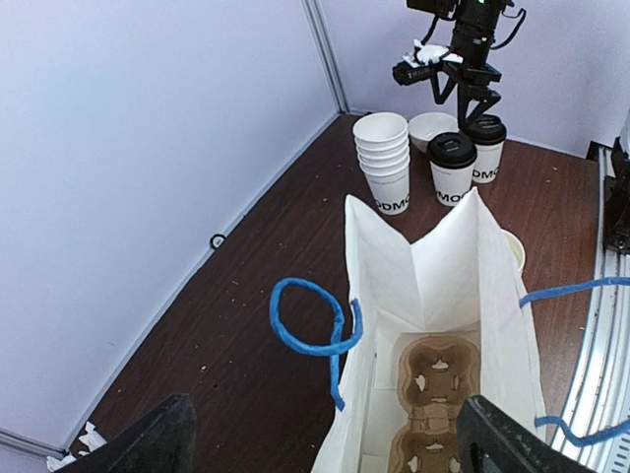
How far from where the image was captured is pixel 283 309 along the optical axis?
1.814ft

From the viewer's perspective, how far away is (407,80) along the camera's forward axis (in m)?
0.393

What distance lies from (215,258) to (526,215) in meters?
0.627

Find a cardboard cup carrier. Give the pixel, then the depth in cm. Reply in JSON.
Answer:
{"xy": [433, 404], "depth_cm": 38.6}

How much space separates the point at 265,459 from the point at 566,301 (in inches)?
19.88

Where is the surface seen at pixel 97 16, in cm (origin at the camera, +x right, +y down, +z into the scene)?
(-37.9, -38.5, 37.2)

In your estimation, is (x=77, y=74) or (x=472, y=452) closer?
(x=472, y=452)

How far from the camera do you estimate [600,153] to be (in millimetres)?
558

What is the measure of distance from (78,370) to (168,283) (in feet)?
0.908

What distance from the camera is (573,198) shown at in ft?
1.685

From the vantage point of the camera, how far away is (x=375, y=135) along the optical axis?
1.679ft

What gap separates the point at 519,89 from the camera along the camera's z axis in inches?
24.07

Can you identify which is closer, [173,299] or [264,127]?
[173,299]

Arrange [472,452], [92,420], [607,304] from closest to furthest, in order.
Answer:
[472,452] → [607,304] → [92,420]

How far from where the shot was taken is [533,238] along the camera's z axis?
19.46 inches

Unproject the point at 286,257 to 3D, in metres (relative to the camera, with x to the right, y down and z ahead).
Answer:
(-0.071, 0.021, 0.626)

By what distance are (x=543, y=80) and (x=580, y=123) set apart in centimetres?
13.5

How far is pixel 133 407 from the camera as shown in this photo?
19.71 inches
